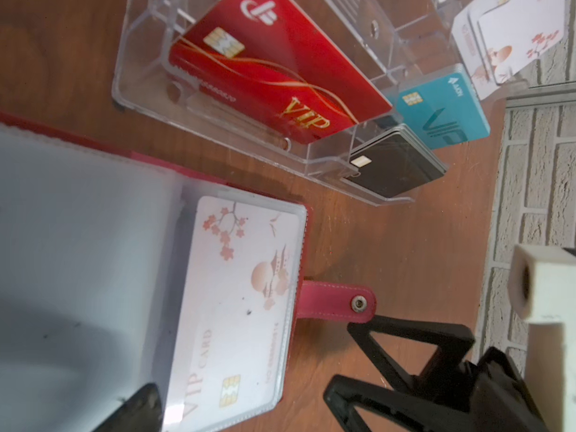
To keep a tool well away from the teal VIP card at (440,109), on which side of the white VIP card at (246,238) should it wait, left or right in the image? left
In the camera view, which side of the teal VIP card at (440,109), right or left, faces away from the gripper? right
